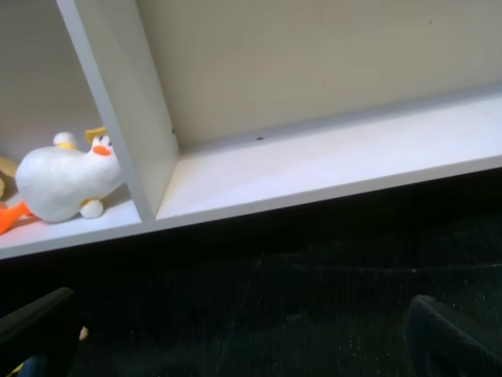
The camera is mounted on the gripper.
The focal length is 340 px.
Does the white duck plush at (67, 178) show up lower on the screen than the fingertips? No.
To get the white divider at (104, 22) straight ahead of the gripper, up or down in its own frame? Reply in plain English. In the tool frame, the vertical direction toward the white divider at (104, 22) is up.
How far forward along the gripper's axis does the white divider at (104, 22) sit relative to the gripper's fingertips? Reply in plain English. The forward offset of the white divider at (104, 22) from the gripper's fingertips along the gripper's pointing direction is 24.6cm.
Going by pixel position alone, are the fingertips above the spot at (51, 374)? Yes.
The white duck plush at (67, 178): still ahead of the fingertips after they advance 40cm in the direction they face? No.
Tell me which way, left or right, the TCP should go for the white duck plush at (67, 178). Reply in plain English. In this image, the white duck plush at (67, 178) sits on the gripper's left.
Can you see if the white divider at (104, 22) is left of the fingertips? Yes.
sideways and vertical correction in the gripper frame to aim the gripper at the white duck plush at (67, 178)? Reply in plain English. To center the white duck plush at (67, 178) on the tool axis, the gripper moves 17.6cm to the left and 7.3cm down.
